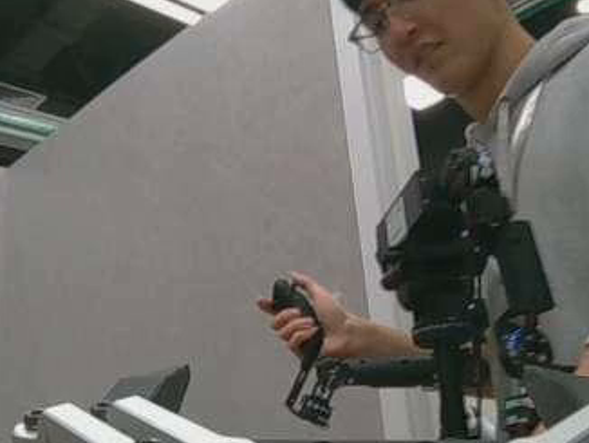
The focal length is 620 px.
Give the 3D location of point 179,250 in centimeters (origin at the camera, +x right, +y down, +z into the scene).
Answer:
(-24.1, 6.0, 135.0)

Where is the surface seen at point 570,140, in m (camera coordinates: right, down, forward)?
(0.273, -0.081, 0.601)

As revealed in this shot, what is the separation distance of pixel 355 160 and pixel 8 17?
2885 millimetres

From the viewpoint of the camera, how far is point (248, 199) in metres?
1.230

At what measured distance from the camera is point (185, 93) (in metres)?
1.404

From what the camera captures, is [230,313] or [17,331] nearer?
[230,313]

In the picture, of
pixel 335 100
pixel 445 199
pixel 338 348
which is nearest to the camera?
pixel 445 199

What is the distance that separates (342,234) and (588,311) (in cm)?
52.6

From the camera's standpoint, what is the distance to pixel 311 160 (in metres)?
1.136

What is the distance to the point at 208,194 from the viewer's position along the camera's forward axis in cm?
130.9

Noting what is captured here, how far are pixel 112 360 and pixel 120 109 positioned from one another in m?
0.607

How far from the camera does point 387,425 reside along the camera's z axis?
0.955m

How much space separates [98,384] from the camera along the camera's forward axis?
1483 mm

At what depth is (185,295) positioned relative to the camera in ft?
4.320

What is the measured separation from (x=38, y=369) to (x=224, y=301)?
70.8 cm

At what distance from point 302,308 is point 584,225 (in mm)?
342

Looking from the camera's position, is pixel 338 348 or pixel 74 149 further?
pixel 74 149

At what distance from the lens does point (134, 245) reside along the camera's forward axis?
1.461 meters

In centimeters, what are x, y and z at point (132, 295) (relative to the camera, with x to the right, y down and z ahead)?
(-36.1, 16.5, 144.1)

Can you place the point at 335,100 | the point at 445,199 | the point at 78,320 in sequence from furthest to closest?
the point at 78,320, the point at 335,100, the point at 445,199

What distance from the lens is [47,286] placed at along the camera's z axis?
5.528ft

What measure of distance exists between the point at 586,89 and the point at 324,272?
0.582 m

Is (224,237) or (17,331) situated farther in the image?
(17,331)
